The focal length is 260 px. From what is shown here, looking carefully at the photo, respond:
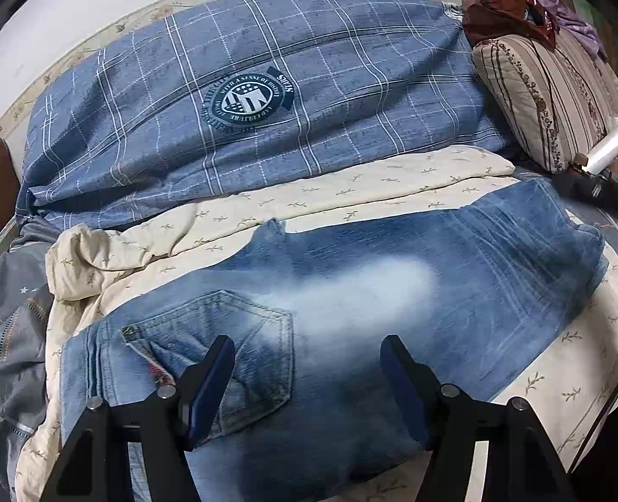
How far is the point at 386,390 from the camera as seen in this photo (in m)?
0.145

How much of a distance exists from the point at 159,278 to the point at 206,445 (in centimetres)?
24.7

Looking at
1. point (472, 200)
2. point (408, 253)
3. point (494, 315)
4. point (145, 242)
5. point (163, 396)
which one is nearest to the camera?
point (163, 396)

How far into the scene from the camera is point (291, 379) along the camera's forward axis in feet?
0.509

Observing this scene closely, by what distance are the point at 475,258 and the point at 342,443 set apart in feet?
0.663

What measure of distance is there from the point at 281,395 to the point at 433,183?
1.118ft

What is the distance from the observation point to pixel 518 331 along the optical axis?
15.6 cm

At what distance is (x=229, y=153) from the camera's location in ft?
1.247

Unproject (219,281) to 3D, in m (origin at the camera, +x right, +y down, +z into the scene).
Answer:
(-0.077, 0.026, 0.215)

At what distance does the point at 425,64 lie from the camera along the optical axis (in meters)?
0.395

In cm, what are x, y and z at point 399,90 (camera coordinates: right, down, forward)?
(16.9, -30.8, 40.7)

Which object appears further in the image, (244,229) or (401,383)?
(244,229)

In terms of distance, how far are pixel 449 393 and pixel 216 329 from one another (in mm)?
160

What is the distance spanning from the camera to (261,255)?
0.812 feet

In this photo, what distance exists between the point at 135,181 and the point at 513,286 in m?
0.530

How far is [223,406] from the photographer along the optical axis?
0.132m

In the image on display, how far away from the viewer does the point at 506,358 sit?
0.144 metres

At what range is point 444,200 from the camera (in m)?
0.314

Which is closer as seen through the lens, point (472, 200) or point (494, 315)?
point (494, 315)

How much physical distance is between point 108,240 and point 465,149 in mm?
650

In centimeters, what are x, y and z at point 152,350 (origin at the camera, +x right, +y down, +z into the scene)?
(-11.4, 7.1, 15.6)

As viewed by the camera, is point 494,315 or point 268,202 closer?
point 494,315

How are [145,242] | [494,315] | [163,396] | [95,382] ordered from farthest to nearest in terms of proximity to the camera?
[145,242]
[494,315]
[95,382]
[163,396]
